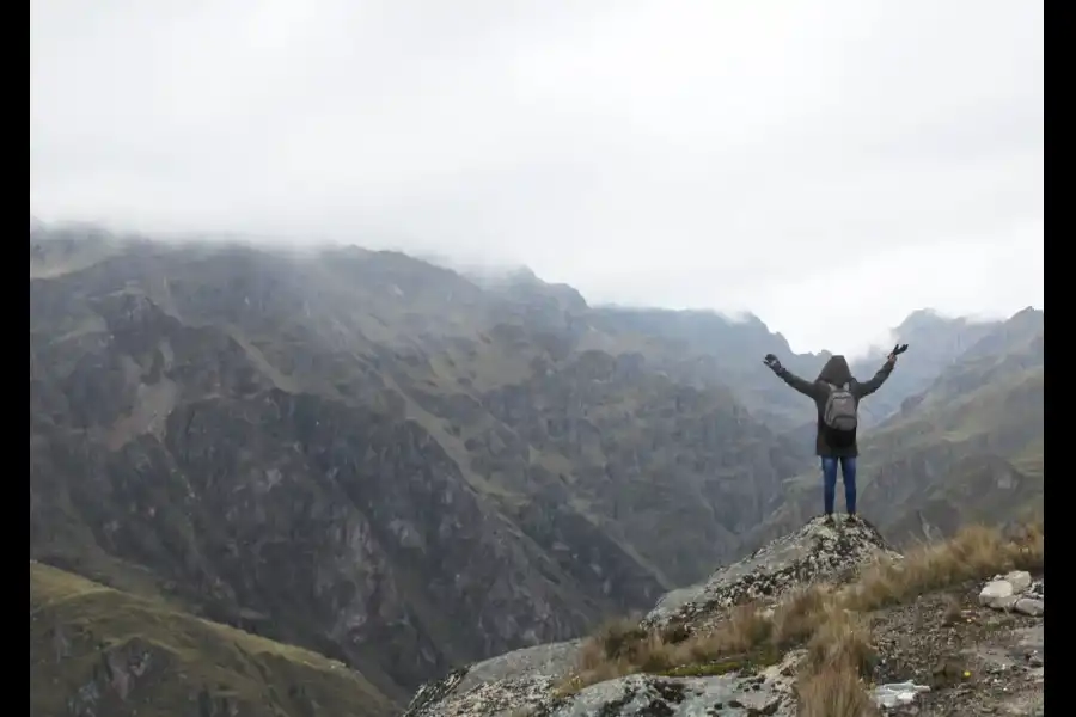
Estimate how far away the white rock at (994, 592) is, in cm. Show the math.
Endpoints: (978, 595), (1014, 595)
True span ~ 38.6 cm
Span in the image = 1014 - 978 = 36 px
Focal length ~ 860 px
Distance from the camera = focal length * true span / span in the image = 860 * 38.6 / 36 = 922.1 cm
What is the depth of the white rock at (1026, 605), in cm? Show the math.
Endpoints: (1013, 604), (1043, 609)
True span ~ 30.5 cm
Span in the image = sqrt((1043 - 1013)**2 + (609 - 604)**2) = 30 px
Distance from the camera = focal length * true span / span in the image = 860 * 30.5 / 30 = 874.3 cm
